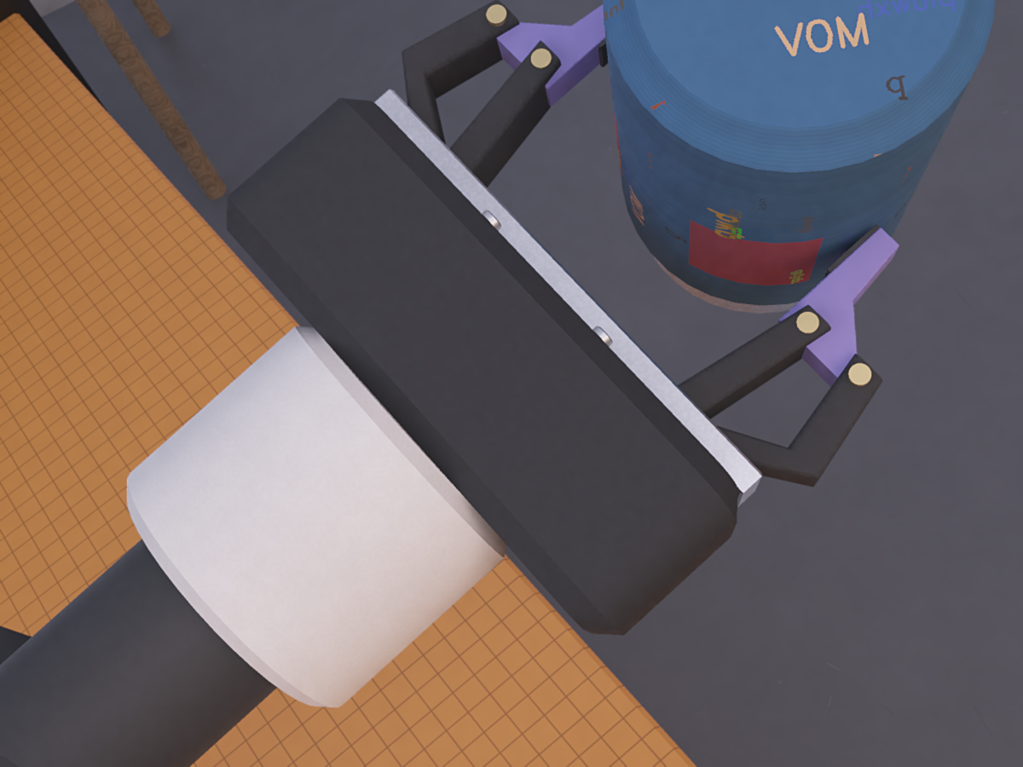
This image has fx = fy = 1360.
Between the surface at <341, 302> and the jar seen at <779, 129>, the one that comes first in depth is the jar seen at <779, 129>.
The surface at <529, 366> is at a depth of 26.7 centimeters.
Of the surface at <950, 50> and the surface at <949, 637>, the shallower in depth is the surface at <950, 50>.
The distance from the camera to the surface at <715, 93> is 24.0 centimeters.
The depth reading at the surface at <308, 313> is 27.8 centimeters.
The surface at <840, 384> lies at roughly 27.8 centimeters from the camera.
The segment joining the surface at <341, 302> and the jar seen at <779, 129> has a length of 9.3 centimeters.
